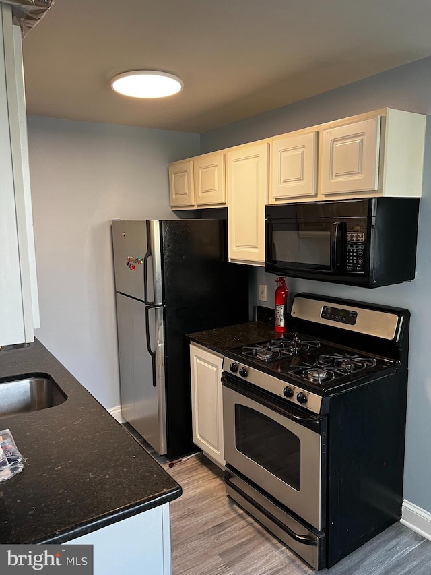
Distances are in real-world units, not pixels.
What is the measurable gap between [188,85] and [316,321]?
1.51 m

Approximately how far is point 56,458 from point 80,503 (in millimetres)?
263

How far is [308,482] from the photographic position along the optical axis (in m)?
1.96

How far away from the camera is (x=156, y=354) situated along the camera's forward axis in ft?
9.33

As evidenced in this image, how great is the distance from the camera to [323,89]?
2.39 m

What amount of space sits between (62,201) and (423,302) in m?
2.46

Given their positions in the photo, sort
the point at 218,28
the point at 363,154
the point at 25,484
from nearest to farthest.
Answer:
the point at 25,484
the point at 218,28
the point at 363,154

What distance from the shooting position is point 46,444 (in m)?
1.41

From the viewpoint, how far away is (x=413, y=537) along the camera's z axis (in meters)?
2.22

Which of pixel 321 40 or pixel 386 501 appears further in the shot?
pixel 386 501

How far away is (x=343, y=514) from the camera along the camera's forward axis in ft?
6.60

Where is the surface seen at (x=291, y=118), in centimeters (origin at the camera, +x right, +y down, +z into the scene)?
(48, -107, 270)

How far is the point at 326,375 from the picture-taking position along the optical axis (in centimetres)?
200

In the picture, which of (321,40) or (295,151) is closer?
(321,40)

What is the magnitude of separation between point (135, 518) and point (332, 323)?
65.1 inches

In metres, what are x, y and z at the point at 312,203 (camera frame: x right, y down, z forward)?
(0.48, -0.42, 2.14)

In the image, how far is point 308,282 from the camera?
272 cm

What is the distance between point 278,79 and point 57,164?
5.57 ft

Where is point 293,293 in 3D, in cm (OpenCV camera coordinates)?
(52, 4, 285)

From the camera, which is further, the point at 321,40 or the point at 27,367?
the point at 27,367

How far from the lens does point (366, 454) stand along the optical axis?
2074 millimetres

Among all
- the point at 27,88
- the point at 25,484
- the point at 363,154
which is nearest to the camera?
the point at 25,484

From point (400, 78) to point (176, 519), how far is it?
8.51 feet
